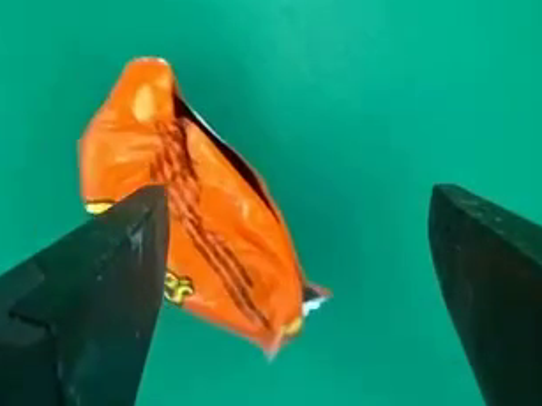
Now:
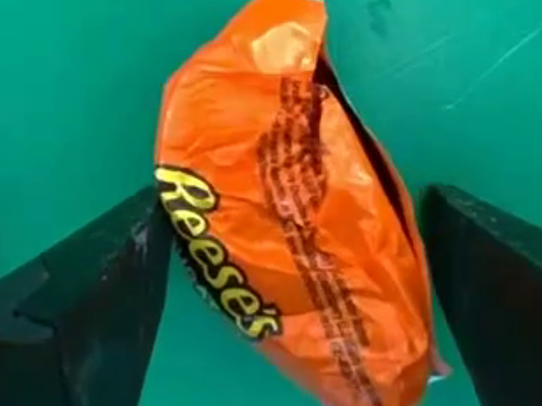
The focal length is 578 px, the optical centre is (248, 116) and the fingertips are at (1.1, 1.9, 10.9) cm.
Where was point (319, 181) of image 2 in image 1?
[197, 184]
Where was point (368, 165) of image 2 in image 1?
[230, 167]
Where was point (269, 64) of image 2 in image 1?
[143, 114]
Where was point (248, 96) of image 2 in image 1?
[135, 138]
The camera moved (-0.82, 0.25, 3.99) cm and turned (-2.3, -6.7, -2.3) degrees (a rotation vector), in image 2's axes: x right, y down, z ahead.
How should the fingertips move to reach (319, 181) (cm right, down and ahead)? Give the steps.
In image 1: (197, 184)
Lens distortion: small
Without the rotation = (197, 184) rotated by (2.3, 6.7, 2.3) degrees = (263, 160)
Disparity in x = 263 - 319 = -56 px
Pixels from centre = 263 - 248 = 15 px
Depth = (focal length * move right - pixels from centre * move ahead) / disparity = (578 * (-0.82) - 15 * 3.99) / (-56) = (-473.96 - 59.85) / (-56) = -533.81 / (-56) = 9.5 cm
Right of the camera = (x - centre x) * depth / focal length = (319 - 248) * 9.5 / 578 = 1.2 cm
Down from the camera = (y - centre y) * depth / focal length = (181 - 116) * 9.5 / 578 = 1.1 cm
Offset = (right, down, depth) - fingertips = (1.2, 1.1, 9.5) - (1.1, 1.9, 10.9) = (0.1, -0.8, -1.4) cm
Would closing now pinch that exact spot? maybe
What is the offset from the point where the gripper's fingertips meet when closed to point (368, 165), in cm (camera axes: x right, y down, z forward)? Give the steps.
In image 1: (230, 167)
Lens distortion: small
Without the rotation = (230, 167) rotated by (2.3, 6.7, 2.3) degrees = (296, 144)
Disparity in x = 296 - 368 = -72 px
Pixels from centre = 296 - 248 = 48 px
Depth = (focal length * move right - pixels from centre * move ahead) / disparity = (578 * (-0.82) - 48 * 3.99) / (-72) = (-473.96 - 191.52) / (-72) = -665.48 / (-72) = 9.2 cm
Right of the camera = (x - centre x) * depth / focal length = (368 - 248) * 9.2 / 578 = 1.9 cm
Down from the camera = (y - centre y) * depth / focal length = (165 - 116) * 9.2 / 578 = 0.8 cm
Offset = (right, down, depth) - fingertips = (1.9, 0.8, 9.2) - (1.1, 1.9, 10.9) = (0.8, -1.1, -1.7) cm
Would closing now pinch that exact spot? maybe
